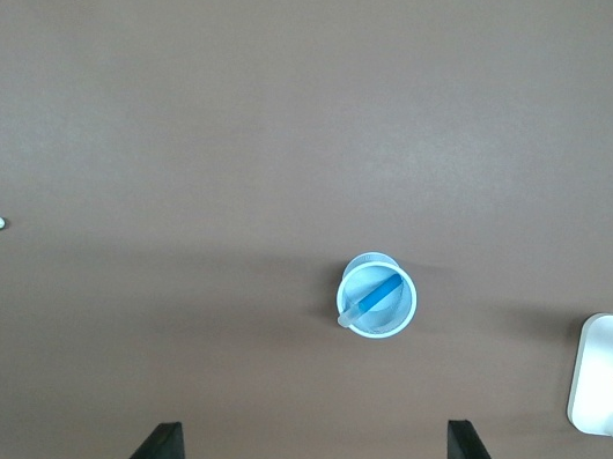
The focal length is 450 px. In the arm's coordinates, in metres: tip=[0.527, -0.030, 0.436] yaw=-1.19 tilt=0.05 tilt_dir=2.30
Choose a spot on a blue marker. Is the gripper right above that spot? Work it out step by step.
Blue marker: at (384, 289)
Going straight down, the gripper lands at: (346, 277)
Offset right in the image ≈ 0.046 m
Offset up in the image ≈ -0.026 m
Image right, in the arm's axes = (cos(yaw), sin(yaw)) = (cos(-1.19), sin(-1.19)) = (0.372, -0.928)
Image up, in the arm's axes = (-sin(yaw), cos(yaw)) = (0.928, 0.372)
Move = offset right * image right + offset up * image up = 0.046 * (0.372, -0.928) + (-0.026) * (0.928, 0.372) = (-0.007, -0.052) m
Target = tip + move = (0.527, -0.030) + (-0.007, -0.052) = (0.520, -0.082) m
Distance to move = sqrt((-0.007)^2 + (-0.052)^2) = 0.052 m
Lined up (within 0.02 m)? 0.052 >= 0.02, so no
